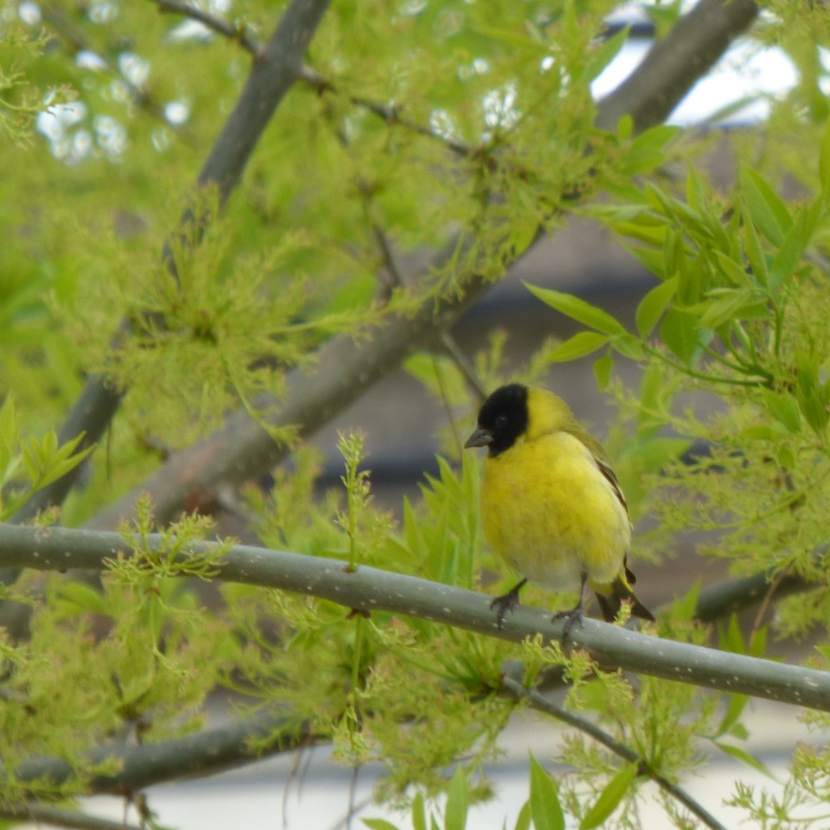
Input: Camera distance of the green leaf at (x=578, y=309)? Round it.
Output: Approximately 0.79 meters.
